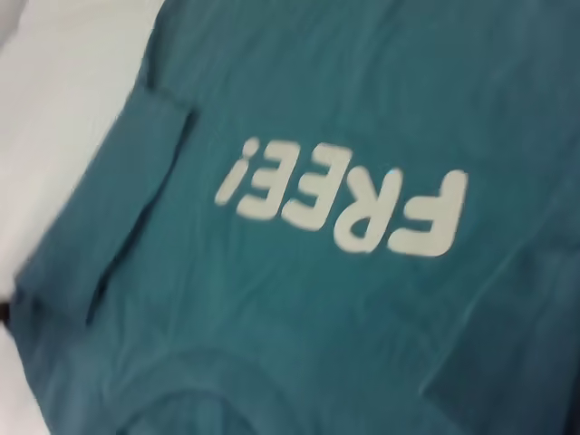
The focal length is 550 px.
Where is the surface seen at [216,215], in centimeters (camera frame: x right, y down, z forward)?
(-5.4, -0.4, 37.3)

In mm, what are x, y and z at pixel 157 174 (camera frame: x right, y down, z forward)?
(-106, -36, 425)

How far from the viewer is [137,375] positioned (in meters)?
0.352

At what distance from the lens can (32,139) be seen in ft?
1.938

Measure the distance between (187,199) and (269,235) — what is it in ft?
0.294

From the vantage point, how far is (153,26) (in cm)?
51.2

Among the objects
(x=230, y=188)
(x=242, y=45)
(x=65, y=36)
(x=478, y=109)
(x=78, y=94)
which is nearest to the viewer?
(x=478, y=109)

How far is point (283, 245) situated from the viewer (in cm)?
32.8

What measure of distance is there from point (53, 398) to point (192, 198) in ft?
0.566

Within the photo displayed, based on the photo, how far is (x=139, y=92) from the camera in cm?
47.9

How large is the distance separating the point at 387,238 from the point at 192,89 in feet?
0.782

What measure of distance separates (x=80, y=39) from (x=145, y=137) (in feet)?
0.825

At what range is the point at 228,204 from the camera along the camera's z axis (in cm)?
37.0

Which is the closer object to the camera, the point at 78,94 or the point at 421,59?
the point at 421,59

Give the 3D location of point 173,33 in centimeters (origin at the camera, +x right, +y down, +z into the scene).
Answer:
(-11.0, -17.0, 50.1)

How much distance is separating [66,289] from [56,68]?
0.317 meters

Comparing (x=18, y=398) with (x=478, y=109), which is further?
(x=18, y=398)

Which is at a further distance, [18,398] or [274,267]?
[18,398]

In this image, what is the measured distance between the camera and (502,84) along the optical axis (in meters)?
0.284

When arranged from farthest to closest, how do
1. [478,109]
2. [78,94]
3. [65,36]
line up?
1. [65,36]
2. [78,94]
3. [478,109]

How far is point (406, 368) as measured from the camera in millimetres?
255

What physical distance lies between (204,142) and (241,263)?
11.6cm

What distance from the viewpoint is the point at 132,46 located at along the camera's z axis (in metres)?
0.544
